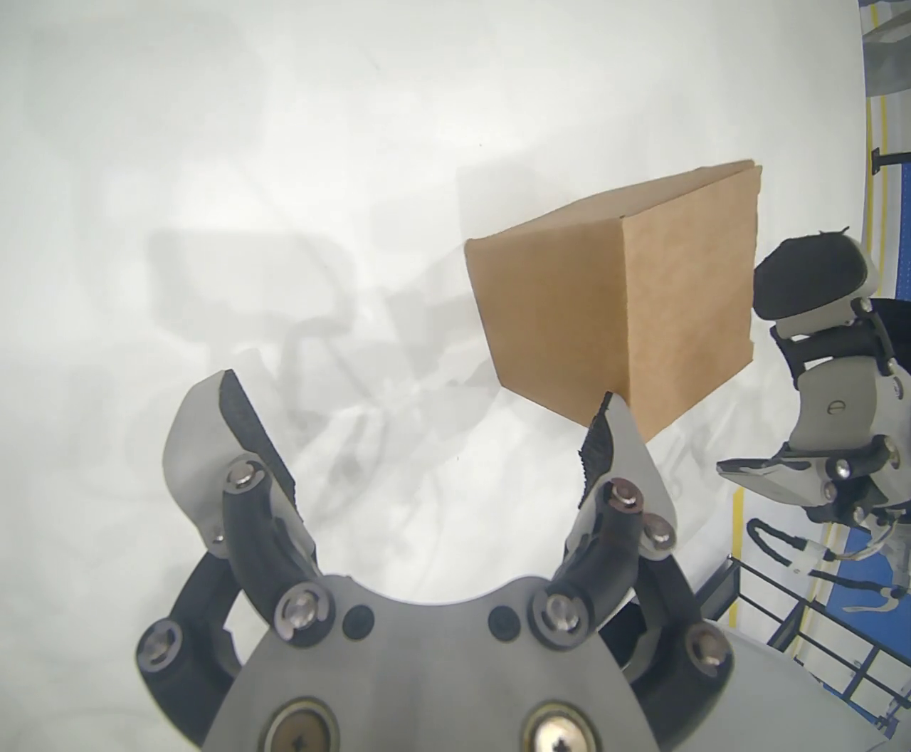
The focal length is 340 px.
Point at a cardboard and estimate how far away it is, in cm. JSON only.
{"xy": [624, 290], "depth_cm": 10.4}
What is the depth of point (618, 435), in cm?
10.2
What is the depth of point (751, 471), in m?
0.13
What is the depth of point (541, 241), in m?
0.12
